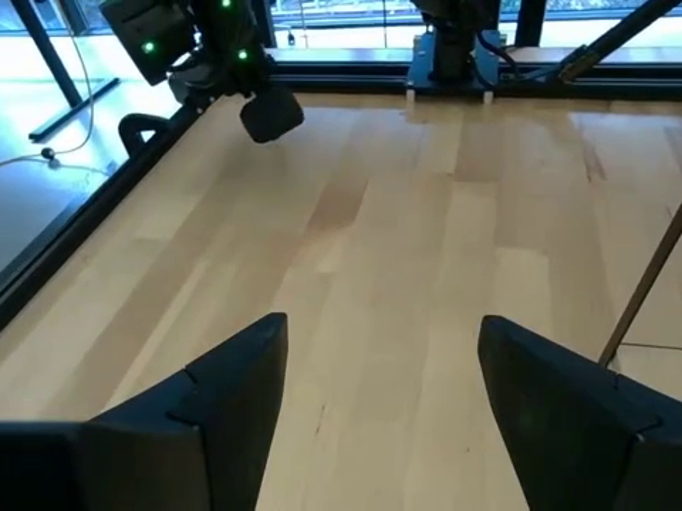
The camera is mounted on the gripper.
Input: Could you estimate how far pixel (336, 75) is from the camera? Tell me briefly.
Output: The z-distance from the camera to pixel (336, 75) is 0.72m.
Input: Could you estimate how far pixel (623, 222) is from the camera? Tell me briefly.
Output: The z-distance from the camera to pixel (623, 222) is 0.44m.
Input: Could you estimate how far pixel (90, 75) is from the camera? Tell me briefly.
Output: The z-distance from the camera to pixel (90, 75) is 3.04m.
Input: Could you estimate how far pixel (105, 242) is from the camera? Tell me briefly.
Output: The z-distance from the camera to pixel (105, 242) is 0.51m.
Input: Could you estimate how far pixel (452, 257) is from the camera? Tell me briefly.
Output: The z-distance from the camera to pixel (452, 257) is 0.43m.
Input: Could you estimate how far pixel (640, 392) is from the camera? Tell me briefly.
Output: The z-distance from the camera to pixel (640, 392) is 0.07m.
